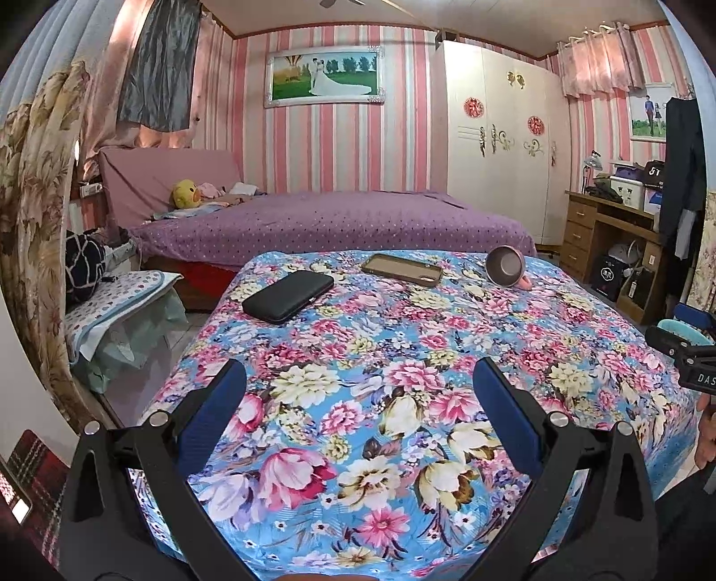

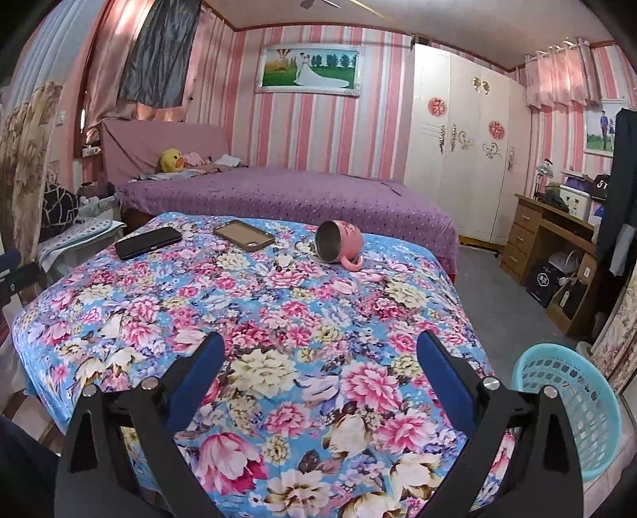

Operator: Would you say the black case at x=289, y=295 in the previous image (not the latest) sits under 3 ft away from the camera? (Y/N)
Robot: Y
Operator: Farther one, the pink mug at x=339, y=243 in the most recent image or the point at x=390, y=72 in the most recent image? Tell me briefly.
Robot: Probably the point at x=390, y=72 in the most recent image.
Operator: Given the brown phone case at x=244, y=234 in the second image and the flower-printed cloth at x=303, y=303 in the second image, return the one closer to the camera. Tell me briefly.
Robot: The flower-printed cloth, I think.
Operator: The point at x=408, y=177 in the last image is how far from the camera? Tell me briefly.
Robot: 7.3 ft.
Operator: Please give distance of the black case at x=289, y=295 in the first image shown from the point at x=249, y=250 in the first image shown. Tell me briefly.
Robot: About 2.7 ft, straight-line.
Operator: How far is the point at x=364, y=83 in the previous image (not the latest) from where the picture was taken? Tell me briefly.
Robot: 8.0 ft.
